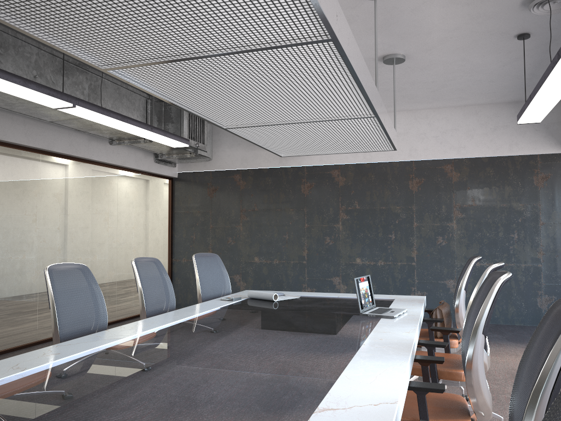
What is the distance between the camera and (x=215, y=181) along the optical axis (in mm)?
8896

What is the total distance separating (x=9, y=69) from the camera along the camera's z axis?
4479 millimetres

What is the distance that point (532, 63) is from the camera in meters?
5.71

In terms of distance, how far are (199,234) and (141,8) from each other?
7072 millimetres

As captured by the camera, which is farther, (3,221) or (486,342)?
(3,221)

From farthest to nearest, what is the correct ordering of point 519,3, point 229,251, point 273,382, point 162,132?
point 229,251 > point 162,132 > point 519,3 > point 273,382

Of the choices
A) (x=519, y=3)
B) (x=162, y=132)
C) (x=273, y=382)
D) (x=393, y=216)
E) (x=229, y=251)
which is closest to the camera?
(x=273, y=382)

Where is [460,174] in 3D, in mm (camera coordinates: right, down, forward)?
(2805, -559, 7572)

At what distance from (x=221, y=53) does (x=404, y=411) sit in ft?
6.75

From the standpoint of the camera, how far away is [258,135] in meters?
4.70

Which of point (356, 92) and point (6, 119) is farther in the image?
point (6, 119)

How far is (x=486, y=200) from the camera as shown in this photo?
7.44 meters

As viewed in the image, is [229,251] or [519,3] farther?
[229,251]

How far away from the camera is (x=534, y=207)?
7.22m

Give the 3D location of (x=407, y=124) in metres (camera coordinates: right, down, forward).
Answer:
(2.05, -1.39, 7.86)

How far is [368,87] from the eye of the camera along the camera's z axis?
3.34 meters

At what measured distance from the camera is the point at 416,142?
780 cm

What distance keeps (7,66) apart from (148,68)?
8.06ft

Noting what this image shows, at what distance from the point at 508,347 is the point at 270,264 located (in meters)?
4.01

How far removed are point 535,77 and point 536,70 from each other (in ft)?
0.92

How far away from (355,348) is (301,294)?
7.84 feet

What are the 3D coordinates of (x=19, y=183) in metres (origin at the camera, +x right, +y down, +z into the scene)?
(-3.15, -0.33, 5.86)

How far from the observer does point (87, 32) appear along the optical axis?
230cm
